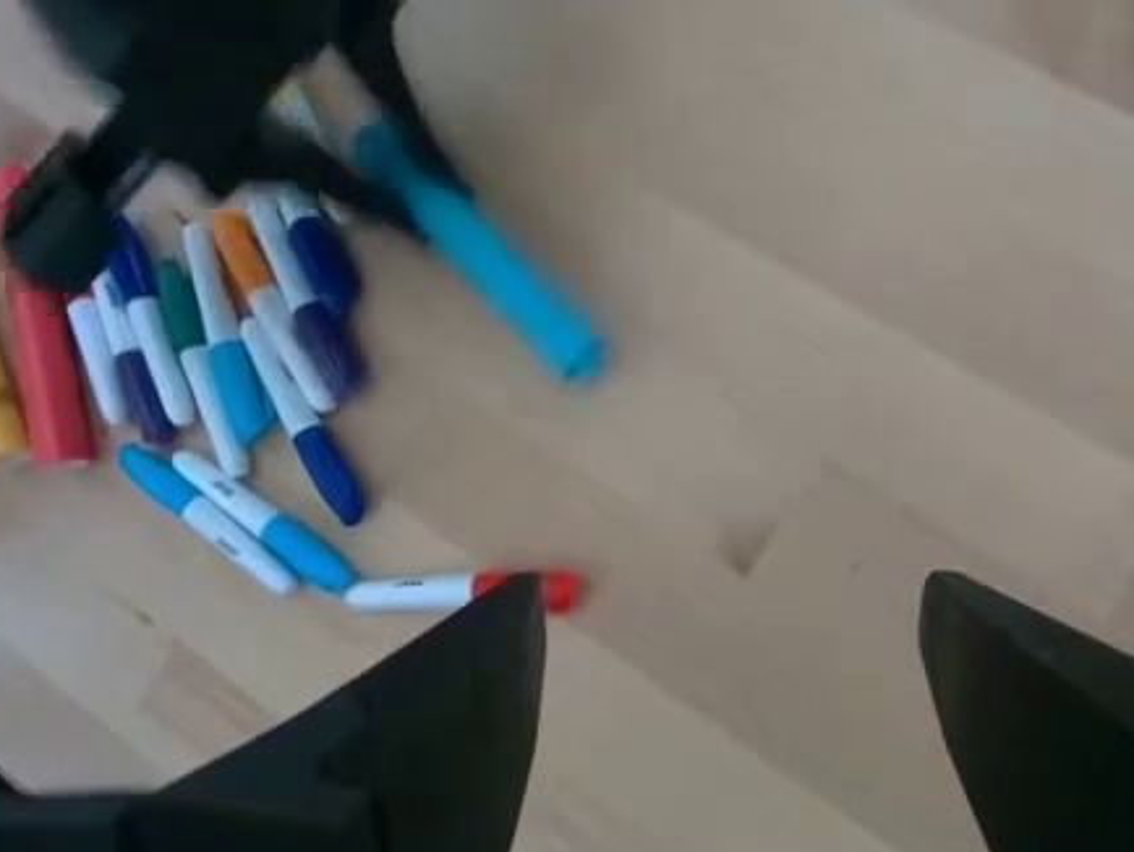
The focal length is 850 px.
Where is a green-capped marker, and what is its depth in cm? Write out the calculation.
Location: (184, 325)
Edges: (169, 260), (187, 345)
Size in the image = √((187 − 169)² + (345 − 260)²) = 87 px
True size ≈ 3.4 cm
Distance = focal length × true size ÷ size in the image = 850 × 3.4 ÷ 87 = 33.2 cm
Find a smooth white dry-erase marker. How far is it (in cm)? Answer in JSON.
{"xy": [160, 482], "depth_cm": 31.5}
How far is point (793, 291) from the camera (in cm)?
28.0
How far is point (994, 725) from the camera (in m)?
0.089
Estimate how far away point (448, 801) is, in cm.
6.4
